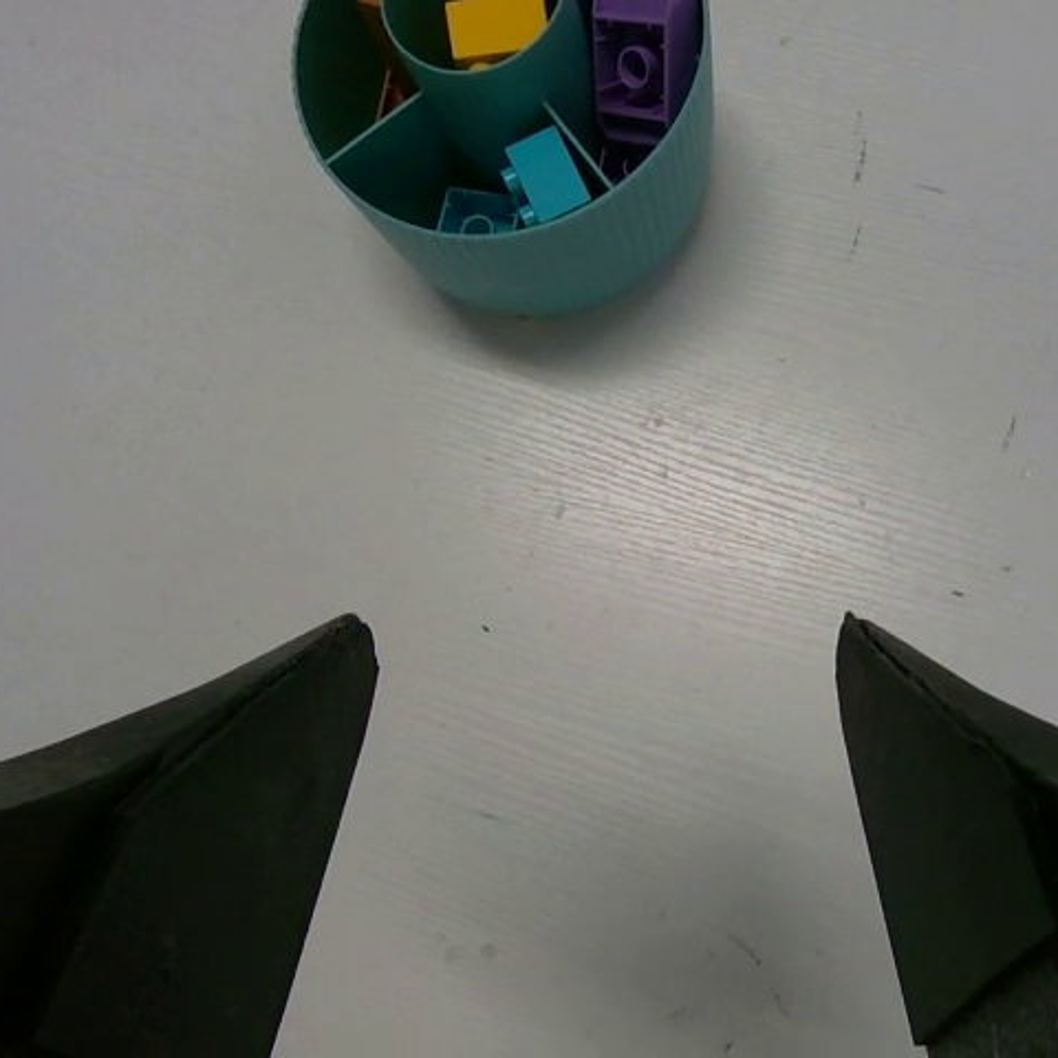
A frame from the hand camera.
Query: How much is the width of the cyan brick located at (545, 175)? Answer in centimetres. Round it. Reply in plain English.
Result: Width-wise, the cyan brick located at (545, 175) comes in at 2 cm.
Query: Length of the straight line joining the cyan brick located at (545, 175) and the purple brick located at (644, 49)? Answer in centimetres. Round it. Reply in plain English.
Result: The distance of the cyan brick located at (545, 175) from the purple brick located at (644, 49) is about 6 cm.
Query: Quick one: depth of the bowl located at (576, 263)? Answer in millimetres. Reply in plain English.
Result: The bowl located at (576, 263) sits 309 mm from the camera.
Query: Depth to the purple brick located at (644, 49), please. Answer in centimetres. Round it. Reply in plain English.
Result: The purple brick located at (644, 49) appears at a camera distance of 29 cm.
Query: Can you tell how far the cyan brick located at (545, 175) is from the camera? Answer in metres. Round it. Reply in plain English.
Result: The range from the camera to the cyan brick located at (545, 175) is 0.29 m.
